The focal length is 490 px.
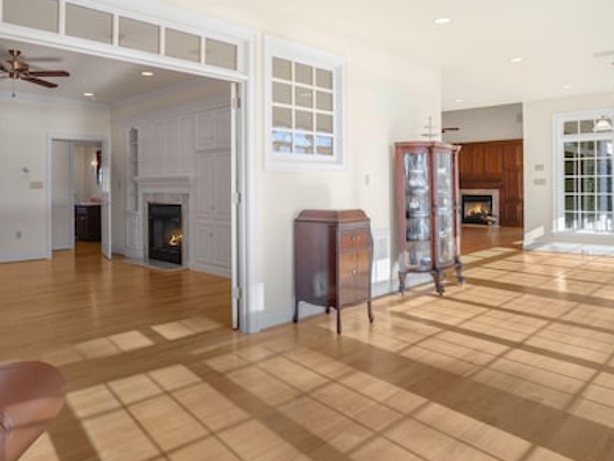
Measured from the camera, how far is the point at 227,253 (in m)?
6.53

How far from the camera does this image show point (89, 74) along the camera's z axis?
21.1ft

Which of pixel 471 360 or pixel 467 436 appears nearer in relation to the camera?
pixel 467 436

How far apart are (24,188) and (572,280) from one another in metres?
8.39

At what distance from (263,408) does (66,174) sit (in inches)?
322

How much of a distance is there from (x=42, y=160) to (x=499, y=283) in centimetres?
744

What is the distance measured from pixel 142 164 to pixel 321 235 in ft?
16.1

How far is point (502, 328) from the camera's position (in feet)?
13.7

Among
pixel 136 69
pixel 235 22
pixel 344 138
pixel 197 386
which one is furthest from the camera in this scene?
pixel 136 69

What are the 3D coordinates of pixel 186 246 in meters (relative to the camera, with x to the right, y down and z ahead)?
(-1.79, 0.21, 7.28)

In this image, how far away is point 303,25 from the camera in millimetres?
4411

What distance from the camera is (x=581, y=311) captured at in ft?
15.5

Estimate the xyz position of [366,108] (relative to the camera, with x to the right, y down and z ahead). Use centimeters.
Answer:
(64, -132, 515)

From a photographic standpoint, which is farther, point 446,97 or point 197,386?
point 446,97

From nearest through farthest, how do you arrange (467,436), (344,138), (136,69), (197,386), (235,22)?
(467,436) < (197,386) < (235,22) < (344,138) < (136,69)

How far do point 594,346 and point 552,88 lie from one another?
5.49 meters

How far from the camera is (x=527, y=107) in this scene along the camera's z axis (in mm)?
8962

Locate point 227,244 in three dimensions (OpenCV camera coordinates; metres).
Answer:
(-1.06, 0.17, 6.51)

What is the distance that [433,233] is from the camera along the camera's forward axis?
5.40 meters

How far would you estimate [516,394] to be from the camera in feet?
9.54

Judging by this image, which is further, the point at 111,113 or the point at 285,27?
the point at 111,113

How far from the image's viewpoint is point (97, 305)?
5029 mm

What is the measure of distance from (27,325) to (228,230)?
2714 mm
